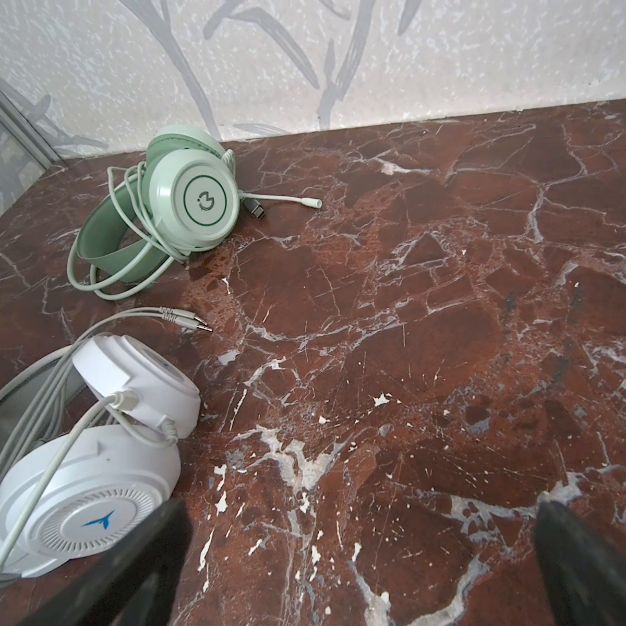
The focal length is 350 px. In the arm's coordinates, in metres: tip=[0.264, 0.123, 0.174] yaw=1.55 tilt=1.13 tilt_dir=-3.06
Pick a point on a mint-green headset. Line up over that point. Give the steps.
Mint-green headset: pixel (180, 194)
Spot straight below the gripper: (411, 567)
Error right in the picture ≈ -0.202 m
Error up in the picture ≈ 0.306 m
Picture right, in the arm's axes = (cos(yaw), sin(yaw)) = (cos(1.55), sin(1.55)) = (0.021, 1.000)
Picture up, in the arm's axes = (-sin(yaw), cos(yaw)) = (-1.000, 0.021)
Move = error right × picture right + error up × picture up = -0.202 × (0.021, 1.000) + 0.306 × (-1.000, 0.021) = (-0.310, -0.196) m
Target = tip + move = (0.264, 0.123) + (-0.310, -0.196) = (-0.046, -0.073) m
Distance to move = √((-0.310)² + (-0.196)²) = 0.367 m
Lined up to begin with (within 0.02 m)? 0.367 ≥ 0.02, so no
